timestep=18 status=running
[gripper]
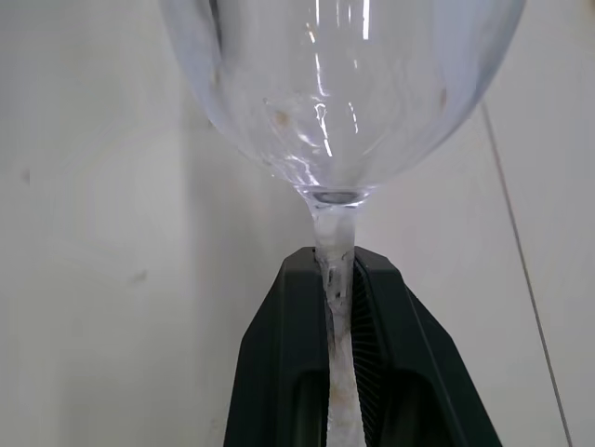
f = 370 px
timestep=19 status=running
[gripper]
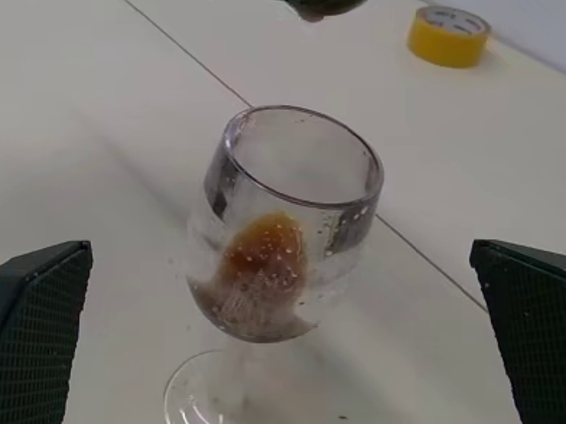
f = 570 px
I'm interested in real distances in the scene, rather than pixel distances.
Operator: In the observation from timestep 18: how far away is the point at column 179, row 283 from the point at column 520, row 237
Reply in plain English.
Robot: Straight-line distance, the point at column 520, row 237 to the point at column 179, row 283: 22.3 centimetres.
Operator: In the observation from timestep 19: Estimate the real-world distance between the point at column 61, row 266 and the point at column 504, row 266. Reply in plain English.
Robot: distance from the point at column 61, row 266 to the point at column 504, row 266 is roughly 7.2 centimetres
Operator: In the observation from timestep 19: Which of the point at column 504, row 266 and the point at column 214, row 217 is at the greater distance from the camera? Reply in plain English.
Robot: Of the point at column 504, row 266 and the point at column 214, row 217, the more distant from the viewpoint is the point at column 214, row 217.
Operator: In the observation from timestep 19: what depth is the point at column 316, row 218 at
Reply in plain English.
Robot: The estimated depth of the point at column 316, row 218 from the camera is 18.4 centimetres.
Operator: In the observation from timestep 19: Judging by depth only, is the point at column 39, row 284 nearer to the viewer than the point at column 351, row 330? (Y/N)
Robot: Y
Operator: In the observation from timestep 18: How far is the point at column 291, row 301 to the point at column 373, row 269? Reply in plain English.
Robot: Going straight from the point at column 291, row 301 to the point at column 373, row 269 covers 2.0 centimetres.
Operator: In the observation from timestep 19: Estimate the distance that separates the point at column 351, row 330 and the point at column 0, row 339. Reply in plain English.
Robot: Measured point to point, the point at column 351, row 330 and the point at column 0, row 339 are 30.7 centimetres apart.
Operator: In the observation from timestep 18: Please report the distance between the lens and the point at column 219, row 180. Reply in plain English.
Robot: The point at column 219, row 180 lies at roughly 16.5 centimetres from the camera.
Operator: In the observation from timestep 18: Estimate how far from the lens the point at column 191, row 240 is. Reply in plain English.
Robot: The z-distance from the camera to the point at column 191, row 240 is 15.3 centimetres.
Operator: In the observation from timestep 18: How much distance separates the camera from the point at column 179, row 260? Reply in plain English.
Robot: The distance between the camera and the point at column 179, row 260 comes out to 14.9 centimetres.
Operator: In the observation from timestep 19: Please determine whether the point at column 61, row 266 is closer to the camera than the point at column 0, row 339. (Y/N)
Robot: N
